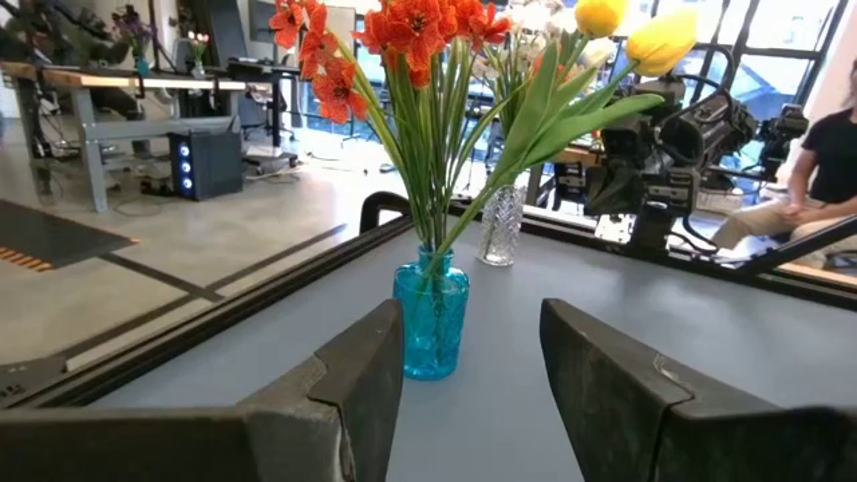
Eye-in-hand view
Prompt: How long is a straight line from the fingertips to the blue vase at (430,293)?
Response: 23.8 cm

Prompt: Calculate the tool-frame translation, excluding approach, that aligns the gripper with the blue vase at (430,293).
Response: left 1.3 cm, then down 9.9 cm

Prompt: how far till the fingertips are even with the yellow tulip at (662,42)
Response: 21.3 cm

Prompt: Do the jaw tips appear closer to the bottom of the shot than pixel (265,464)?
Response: no

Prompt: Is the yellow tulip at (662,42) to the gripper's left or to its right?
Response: right

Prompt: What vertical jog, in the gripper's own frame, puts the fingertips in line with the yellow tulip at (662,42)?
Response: up 8.4 cm

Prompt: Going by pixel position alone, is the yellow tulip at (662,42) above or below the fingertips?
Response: above

